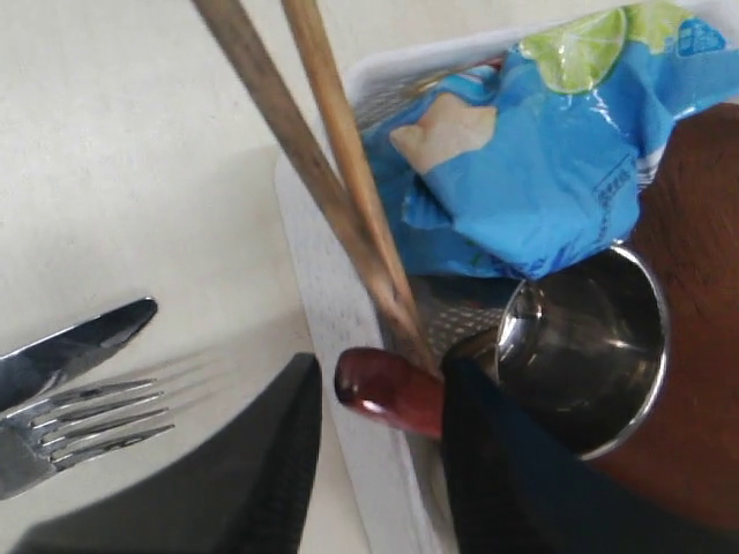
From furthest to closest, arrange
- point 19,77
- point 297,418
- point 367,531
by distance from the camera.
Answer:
point 367,531 → point 19,77 → point 297,418

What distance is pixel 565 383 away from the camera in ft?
0.700

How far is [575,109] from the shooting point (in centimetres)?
15.5

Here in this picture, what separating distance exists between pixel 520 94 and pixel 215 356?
14.2 centimetres

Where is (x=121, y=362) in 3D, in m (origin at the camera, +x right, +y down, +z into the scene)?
(-0.086, 0.038, 0.201)

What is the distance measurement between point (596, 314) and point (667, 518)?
15.6 cm

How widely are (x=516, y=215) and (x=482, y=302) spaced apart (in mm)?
64

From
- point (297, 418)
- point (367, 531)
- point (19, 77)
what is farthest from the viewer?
point (367, 531)

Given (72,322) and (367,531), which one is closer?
(72,322)

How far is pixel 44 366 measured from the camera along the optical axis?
0.627 ft

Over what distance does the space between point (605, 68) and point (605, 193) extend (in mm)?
37

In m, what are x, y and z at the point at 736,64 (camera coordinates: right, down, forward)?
(0.093, -0.048, 0.145)

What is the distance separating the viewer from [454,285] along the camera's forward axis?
19.4 centimetres

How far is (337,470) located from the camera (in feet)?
0.766

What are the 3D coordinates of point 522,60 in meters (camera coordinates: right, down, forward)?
(0.042, -0.052, 0.154)

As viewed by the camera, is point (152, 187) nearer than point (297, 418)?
No

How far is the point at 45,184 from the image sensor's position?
19.0 cm

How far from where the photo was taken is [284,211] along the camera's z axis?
21.6 centimetres

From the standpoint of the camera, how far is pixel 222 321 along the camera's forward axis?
21.3 cm

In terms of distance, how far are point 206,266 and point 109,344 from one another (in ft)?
0.137

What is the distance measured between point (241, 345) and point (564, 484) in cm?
16.2

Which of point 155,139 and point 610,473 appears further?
point 610,473

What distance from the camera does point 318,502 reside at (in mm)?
230
